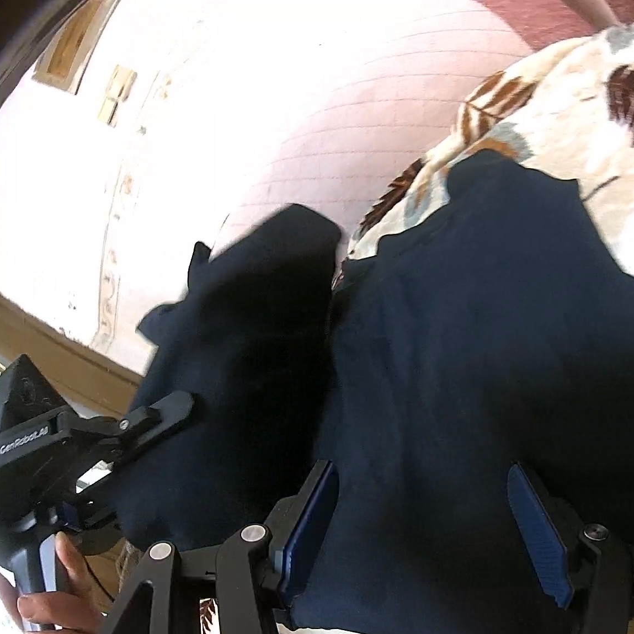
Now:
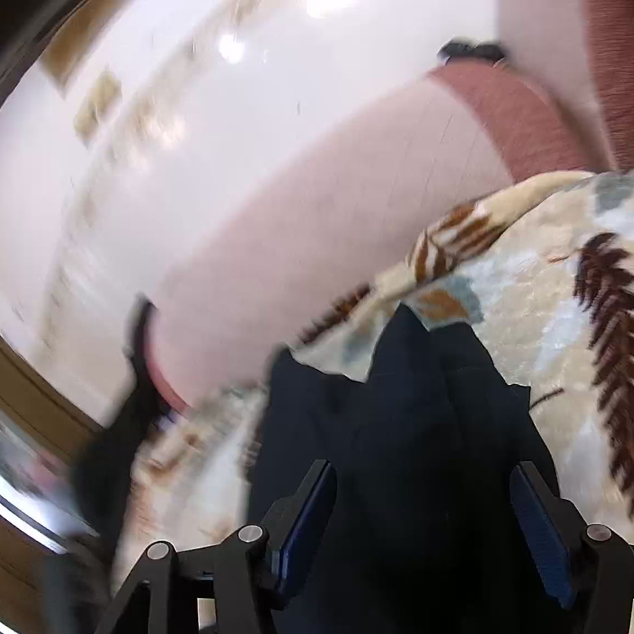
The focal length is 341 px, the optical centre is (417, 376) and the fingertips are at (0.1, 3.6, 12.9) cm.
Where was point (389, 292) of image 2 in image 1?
[442, 157]
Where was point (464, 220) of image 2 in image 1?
[498, 83]
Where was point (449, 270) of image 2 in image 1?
[493, 125]
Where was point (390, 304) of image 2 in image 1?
[445, 166]
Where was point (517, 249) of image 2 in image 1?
[551, 95]
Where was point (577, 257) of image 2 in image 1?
[604, 90]
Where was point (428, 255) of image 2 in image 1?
[471, 118]
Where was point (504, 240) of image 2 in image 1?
[537, 93]
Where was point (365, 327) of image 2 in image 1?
[424, 191]
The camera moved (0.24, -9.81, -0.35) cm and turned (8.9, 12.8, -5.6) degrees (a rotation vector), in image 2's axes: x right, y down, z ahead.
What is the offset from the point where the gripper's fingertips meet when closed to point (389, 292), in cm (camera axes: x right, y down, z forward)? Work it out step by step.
In image 1: (442, 157)
Lens distortion: too large to triangulate
Estimated depth ≈ 35.5 cm
Right of the camera ≈ -3.0 cm
Down from the camera ≈ -9.0 cm
Offset = (right, down, depth) − fingertips = (-3.0, -9.0, 35.5) − (0.1, 3.6, 12.9) = (-3.1, -12.6, 22.6) cm
Is that point where the fingertips would close? no
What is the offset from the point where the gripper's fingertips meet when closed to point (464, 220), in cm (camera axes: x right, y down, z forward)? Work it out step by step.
In image 1: (498, 83)
Lens distortion: too large to triangulate
Estimated depth ≈ 30.9 cm
Right of the camera ≈ 4.6 cm
Down from the camera ≈ -15.4 cm
Offset = (right, down, depth) − fingertips = (4.6, -15.4, 30.9) − (0.1, 3.6, 12.9) = (4.5, -19.0, 18.0) cm
Is that point where the fingertips would close? no
